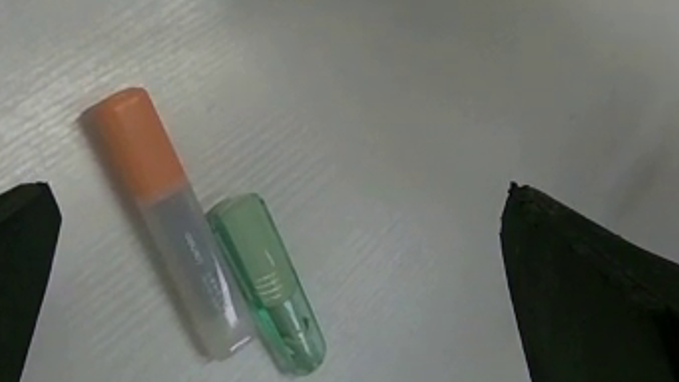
### If your eyes travel up the frame, which of the orange highlighter at <136, 146> or the green highlighter at <243, 225> is the final one they meet?
The orange highlighter.

### To move the view from the orange highlighter at <136, 146> over to the green highlighter at <243, 225>, should the camera pan left or right?
Right.

### Someone faces the lens and wants the orange highlighter at <136, 146>. Starting from the green highlighter at <243, 225>, which way should they reach, their right or left?
Right.

